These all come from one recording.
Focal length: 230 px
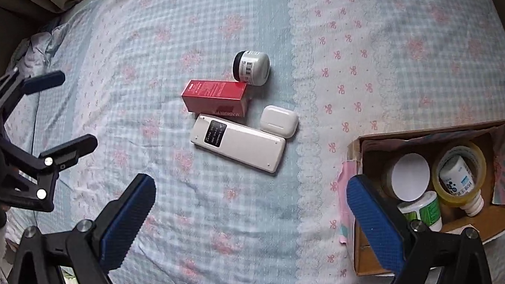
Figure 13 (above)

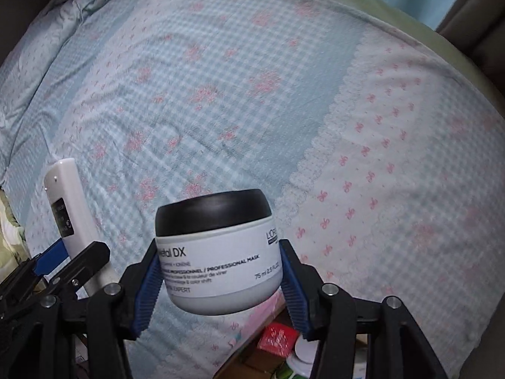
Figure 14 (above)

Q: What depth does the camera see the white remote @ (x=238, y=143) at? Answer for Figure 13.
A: 35.9 centimetres
